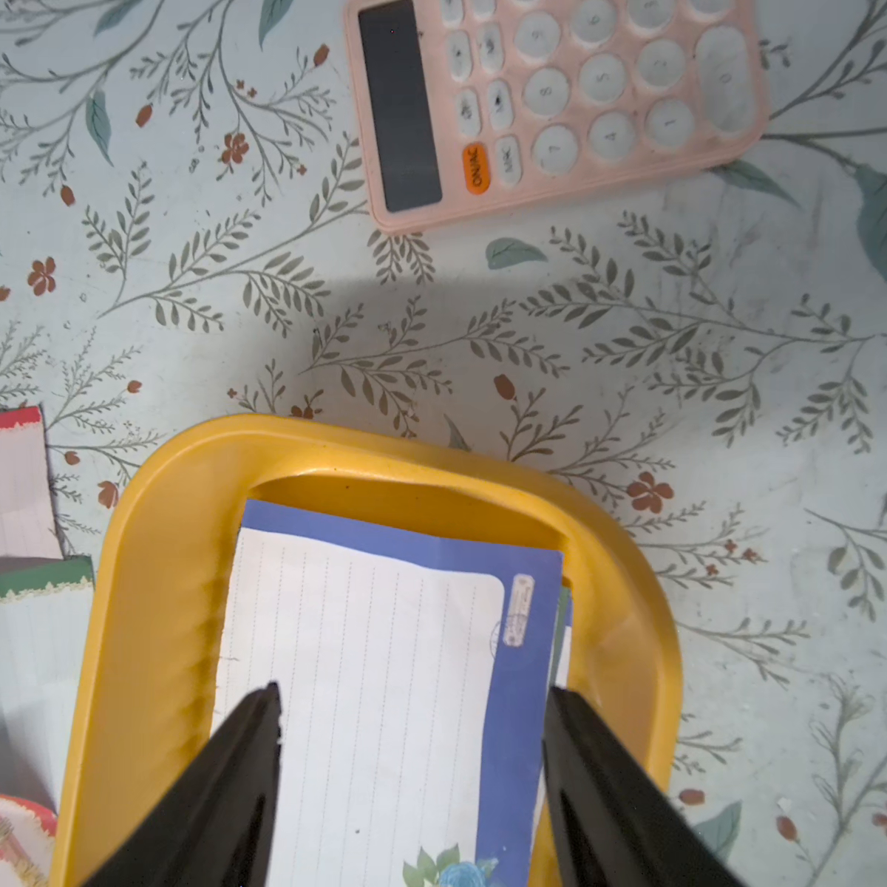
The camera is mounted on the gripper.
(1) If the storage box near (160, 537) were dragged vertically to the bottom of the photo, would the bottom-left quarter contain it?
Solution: yes
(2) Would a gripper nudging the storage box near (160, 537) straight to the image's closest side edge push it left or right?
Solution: left
